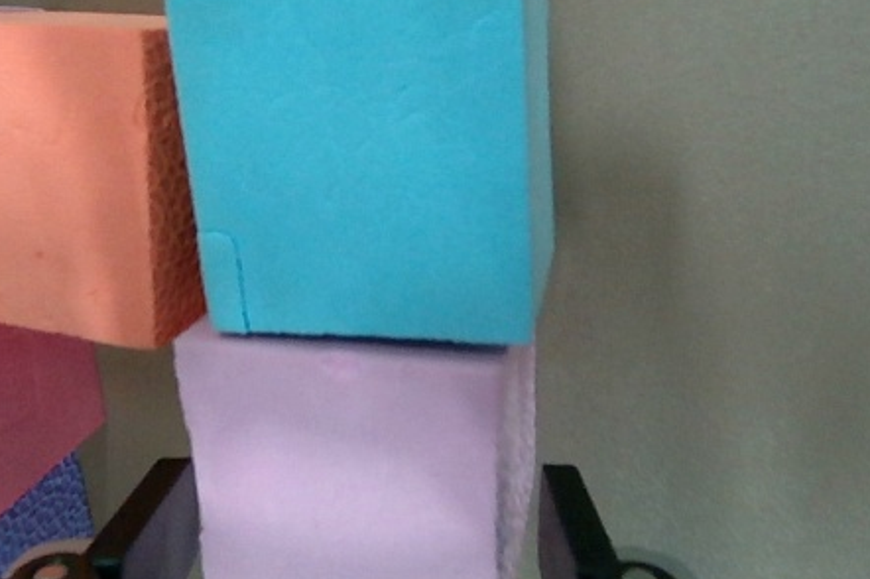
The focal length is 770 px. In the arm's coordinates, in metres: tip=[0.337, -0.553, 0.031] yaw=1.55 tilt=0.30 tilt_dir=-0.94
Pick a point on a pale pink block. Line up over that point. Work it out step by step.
Pale pink block: pixel (351, 487)
Going straight down, the gripper lands at: (367, 517)
Gap right in the image ~ 0.005 m (as if seen from straight overhead; perspective puts the point's pixel left of the landing spot)
Gap up in the image ~ 0.022 m
Image right, in the arm's axes = (cos(yaw), sin(yaw)) = (cos(1.55), sin(1.55)) = (0.021, 1.000)
Image up, in the arm's axes = (-sin(yaw), cos(yaw)) = (-1.000, 0.021)
Move = gap right * image right + gap up * image up = 0.005 * (0.021, 1.000) + 0.022 * (-1.000, 0.021) = (-0.022, 0.005) m
New position = tip + move = (0.337, -0.553) + (-0.022, 0.005) = (0.315, -0.548) m
Distance to move = sqrt((-0.022)**2 + 0.005**2) = 0.023 m
Lined up already (within 0.02 m)? 0.023 >= 0.02, so no
